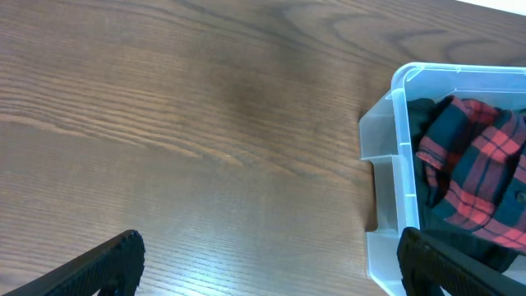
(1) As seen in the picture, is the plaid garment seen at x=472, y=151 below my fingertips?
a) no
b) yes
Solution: a
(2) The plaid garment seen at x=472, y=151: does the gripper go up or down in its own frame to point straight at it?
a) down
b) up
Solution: a
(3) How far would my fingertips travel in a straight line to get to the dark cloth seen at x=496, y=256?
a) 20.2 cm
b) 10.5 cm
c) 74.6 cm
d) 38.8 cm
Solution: d
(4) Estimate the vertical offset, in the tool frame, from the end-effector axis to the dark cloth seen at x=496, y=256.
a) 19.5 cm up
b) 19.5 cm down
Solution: b
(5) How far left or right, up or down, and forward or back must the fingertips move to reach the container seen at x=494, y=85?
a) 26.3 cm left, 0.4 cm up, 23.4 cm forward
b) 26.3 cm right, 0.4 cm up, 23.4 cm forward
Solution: b
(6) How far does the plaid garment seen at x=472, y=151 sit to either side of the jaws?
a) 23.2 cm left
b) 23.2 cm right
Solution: b
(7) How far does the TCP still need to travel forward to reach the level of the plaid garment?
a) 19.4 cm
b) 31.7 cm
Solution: a
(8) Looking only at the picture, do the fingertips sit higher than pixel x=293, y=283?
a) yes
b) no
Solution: a
